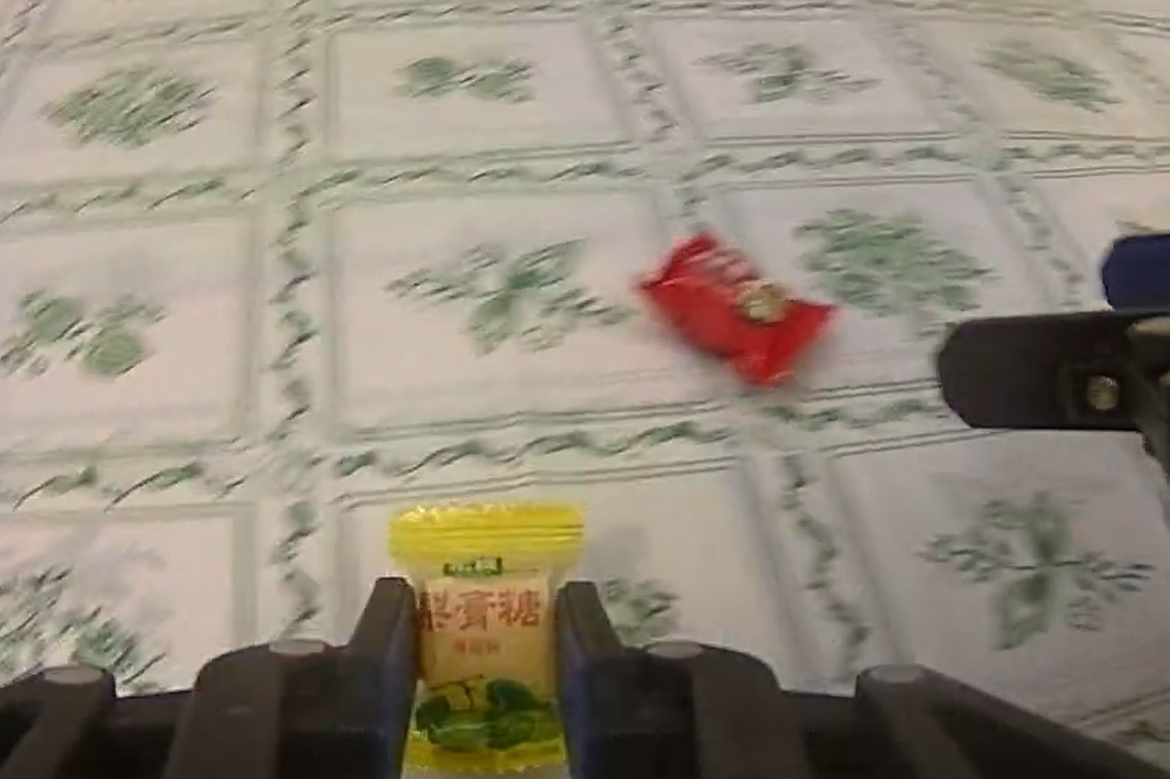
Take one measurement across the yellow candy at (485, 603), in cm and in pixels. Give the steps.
Actual size ≈ 4.3 cm
Edge pixels: (485, 503), (485, 774)
Size in the image = 774 − 503 = 271 px
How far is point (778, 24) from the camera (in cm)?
32.4
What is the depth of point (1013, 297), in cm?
24.1
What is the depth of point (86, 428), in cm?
20.8
